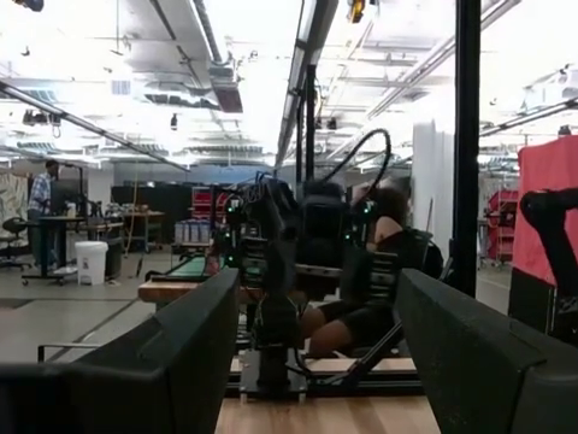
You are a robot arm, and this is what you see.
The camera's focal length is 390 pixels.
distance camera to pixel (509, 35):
3.53 metres
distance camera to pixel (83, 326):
3.31 metres
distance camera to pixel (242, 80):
4.69 metres
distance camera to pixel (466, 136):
0.72 metres
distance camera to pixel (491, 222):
5.05 metres
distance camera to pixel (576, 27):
3.41 metres
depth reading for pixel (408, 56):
4.31 metres
